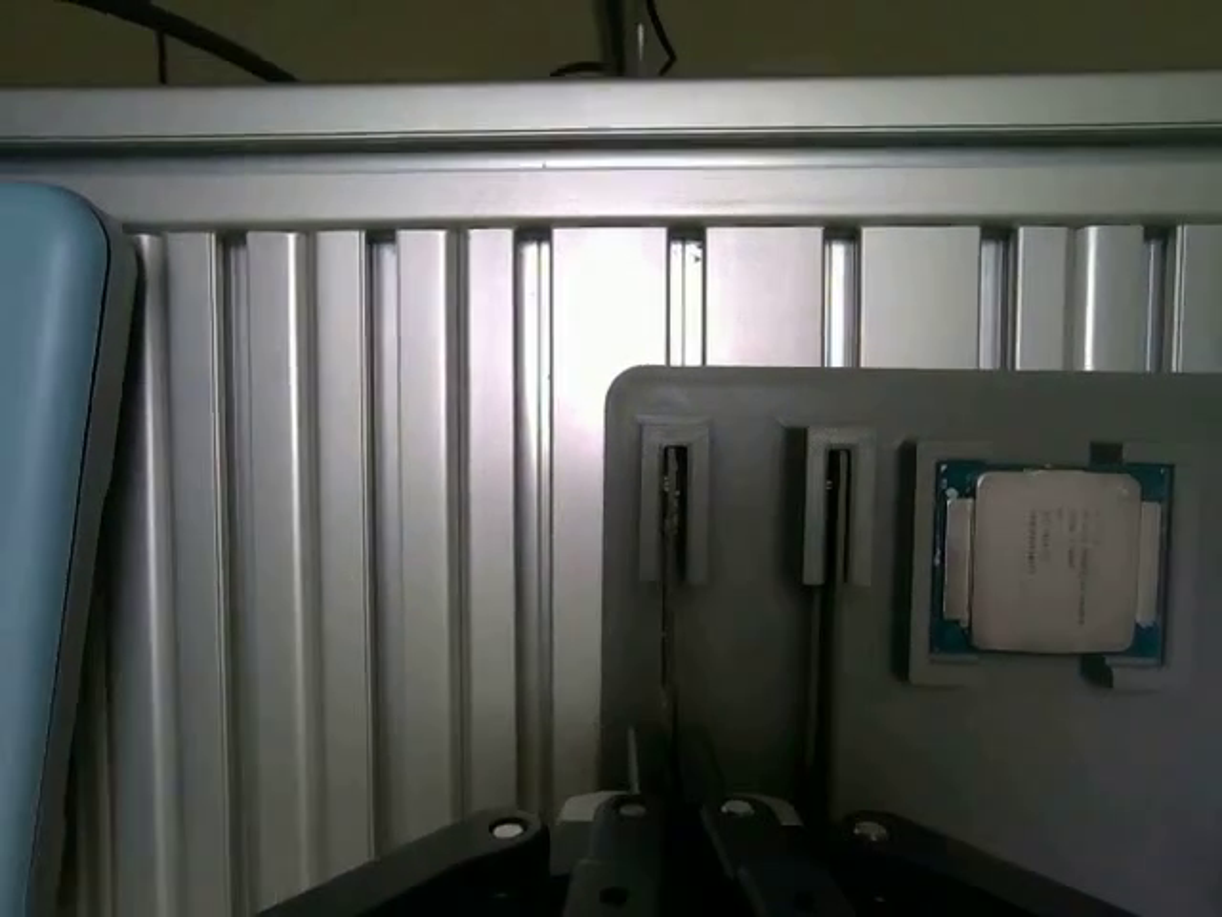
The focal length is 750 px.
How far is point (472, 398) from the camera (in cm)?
19.7
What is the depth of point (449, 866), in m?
0.090
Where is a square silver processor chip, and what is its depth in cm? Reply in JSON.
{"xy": [1058, 533], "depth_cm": 17.3}
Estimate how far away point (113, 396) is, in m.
0.183
